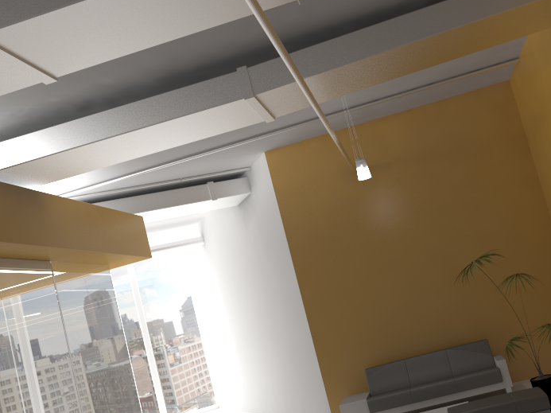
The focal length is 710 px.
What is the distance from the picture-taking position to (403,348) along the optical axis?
10787 millimetres

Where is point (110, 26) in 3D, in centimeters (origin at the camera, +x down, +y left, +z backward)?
(-129, 118, -517)

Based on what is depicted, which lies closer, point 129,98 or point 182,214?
point 129,98

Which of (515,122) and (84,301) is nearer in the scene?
(84,301)

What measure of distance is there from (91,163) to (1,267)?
5.24 ft

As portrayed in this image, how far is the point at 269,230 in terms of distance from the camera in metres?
12.0

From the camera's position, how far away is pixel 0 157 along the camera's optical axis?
25.0 ft

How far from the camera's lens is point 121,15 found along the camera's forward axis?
505 centimetres

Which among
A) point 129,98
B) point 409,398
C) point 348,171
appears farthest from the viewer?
point 348,171

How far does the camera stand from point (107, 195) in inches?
467

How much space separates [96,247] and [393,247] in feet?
14.7

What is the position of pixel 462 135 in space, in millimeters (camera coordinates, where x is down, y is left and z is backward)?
(-1109, -2929, -10959)

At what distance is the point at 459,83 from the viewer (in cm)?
1040

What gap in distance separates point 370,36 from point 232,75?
1.43 meters

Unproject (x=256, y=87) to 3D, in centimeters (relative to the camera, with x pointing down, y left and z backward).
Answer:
(-118, 19, -713)

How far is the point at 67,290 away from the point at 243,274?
4957 mm

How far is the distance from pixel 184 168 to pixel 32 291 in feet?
11.3

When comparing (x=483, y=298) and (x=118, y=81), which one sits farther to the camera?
(x=483, y=298)

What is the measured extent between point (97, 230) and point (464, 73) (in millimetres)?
5591

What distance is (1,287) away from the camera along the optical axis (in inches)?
321

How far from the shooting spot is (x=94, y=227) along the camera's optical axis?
9736 mm

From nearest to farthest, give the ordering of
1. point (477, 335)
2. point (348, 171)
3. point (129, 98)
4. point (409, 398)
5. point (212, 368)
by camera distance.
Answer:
point (129, 98) < point (409, 398) < point (477, 335) < point (348, 171) < point (212, 368)

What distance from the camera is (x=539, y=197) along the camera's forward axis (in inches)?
418
